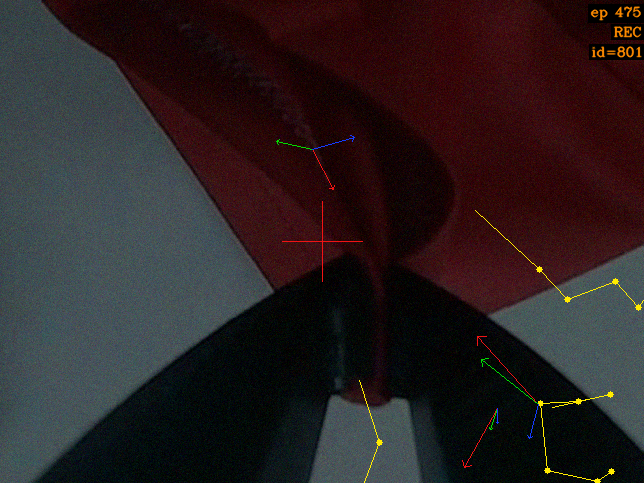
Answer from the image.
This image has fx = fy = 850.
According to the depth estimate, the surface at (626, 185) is 17.0 cm from the camera.
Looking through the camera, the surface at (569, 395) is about 10.1 cm away.
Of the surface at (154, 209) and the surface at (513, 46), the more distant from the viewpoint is the surface at (154, 209).
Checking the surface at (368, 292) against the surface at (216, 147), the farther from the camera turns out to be the surface at (216, 147).
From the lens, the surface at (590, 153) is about 16.8 cm away.
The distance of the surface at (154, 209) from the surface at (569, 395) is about 11.7 cm.
